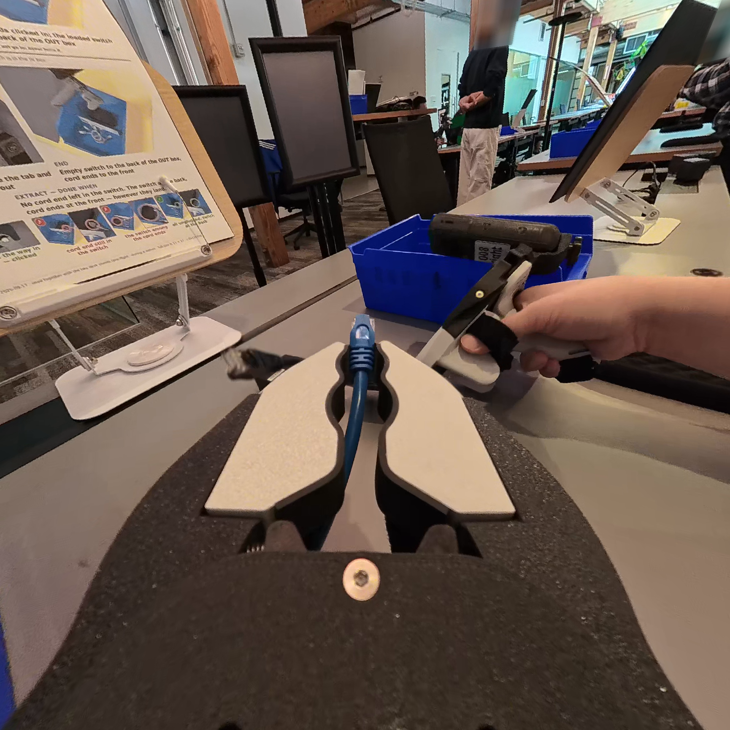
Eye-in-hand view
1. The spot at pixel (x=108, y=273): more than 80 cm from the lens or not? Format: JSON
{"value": false}
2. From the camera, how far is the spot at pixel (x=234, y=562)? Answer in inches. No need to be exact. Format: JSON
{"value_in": 2}
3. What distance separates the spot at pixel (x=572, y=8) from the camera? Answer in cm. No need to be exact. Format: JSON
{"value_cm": 480}
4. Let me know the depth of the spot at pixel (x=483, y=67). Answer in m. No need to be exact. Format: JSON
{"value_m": 2.34}
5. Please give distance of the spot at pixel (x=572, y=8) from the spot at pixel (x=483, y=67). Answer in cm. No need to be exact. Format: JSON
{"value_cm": 475}
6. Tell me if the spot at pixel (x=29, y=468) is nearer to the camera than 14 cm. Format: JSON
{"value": false}
